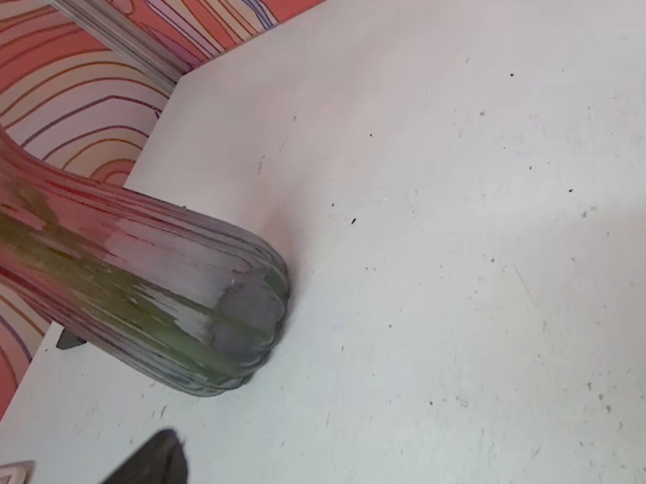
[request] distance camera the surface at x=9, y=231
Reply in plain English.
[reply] 30.5 centimeters.
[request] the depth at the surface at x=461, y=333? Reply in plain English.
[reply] 27.9 centimeters from the camera.
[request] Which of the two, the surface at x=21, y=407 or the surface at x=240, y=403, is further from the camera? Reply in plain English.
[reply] Looks like the surface at x=21, y=407.
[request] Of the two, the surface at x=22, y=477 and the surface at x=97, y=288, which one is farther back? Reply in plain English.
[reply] The surface at x=22, y=477, it's more distant.
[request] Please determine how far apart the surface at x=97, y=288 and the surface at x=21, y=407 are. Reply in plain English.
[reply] Roughly 38.3 centimeters.
